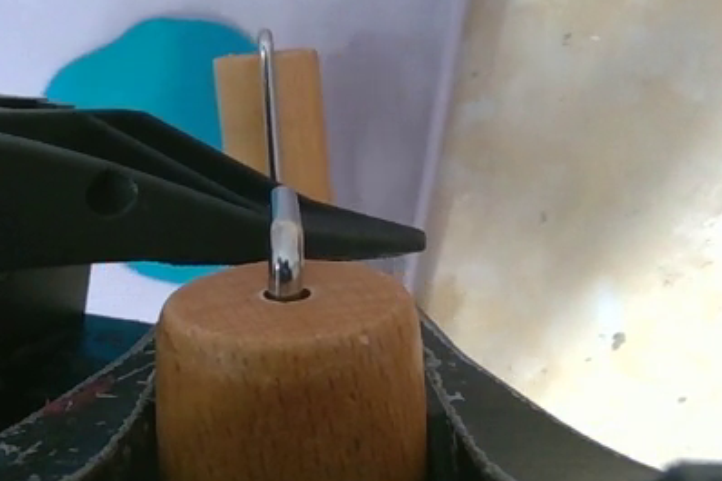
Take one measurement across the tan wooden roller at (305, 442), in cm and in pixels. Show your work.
Real size ≈ 2.6 cm
Edges: (158, 442), (425, 442)
Size in pixels = 425 − 158 = 267 px
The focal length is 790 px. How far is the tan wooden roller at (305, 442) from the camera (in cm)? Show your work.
Distance = focal length × real size ÷ size in pixels = 790 × 2.6 ÷ 267 = 7.7 cm
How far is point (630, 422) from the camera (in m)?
0.246
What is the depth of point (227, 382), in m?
0.082
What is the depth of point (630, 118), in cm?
22.2
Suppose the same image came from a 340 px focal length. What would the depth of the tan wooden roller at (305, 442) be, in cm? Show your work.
Distance = focal length × real size ÷ size in pixels = 340 × 2.6 ÷ 267 = 3.3 cm
